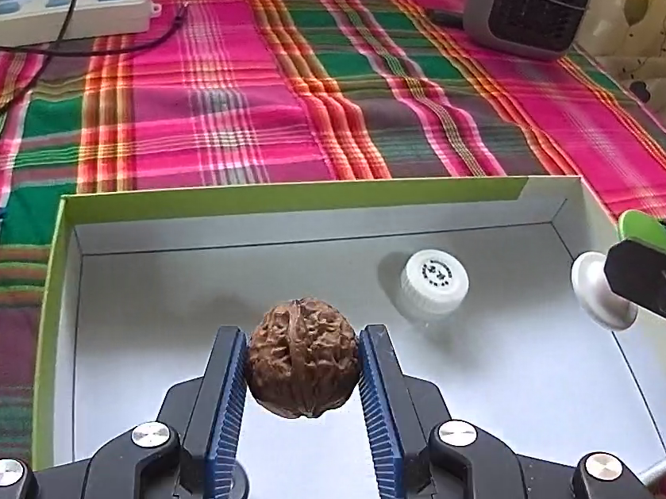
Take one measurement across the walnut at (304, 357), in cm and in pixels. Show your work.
Physical size ≈ 2.9 cm
Opposite edges: (304, 298), (304, 416)
Apparent size = 416 - 298 = 118 px
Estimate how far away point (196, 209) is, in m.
0.186
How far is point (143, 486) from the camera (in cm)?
6.7
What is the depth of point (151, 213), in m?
0.182
